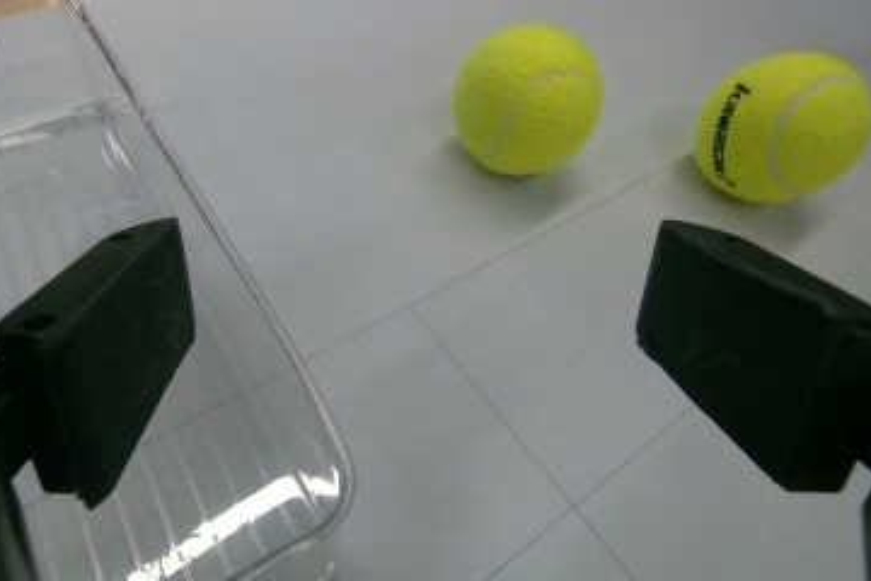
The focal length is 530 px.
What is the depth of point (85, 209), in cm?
22.8
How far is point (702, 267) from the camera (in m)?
0.08
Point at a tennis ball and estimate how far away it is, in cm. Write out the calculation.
Location: (531, 85)
Edges: (453, 100), (601, 100)
Span in pixels = 601 − 453 = 148 px
Actual span ≈ 6.3 cm
Distance = focal length × actual span / span in pixels = 530 × 6.3 / 148 = 22.6 cm
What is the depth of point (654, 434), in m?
0.19
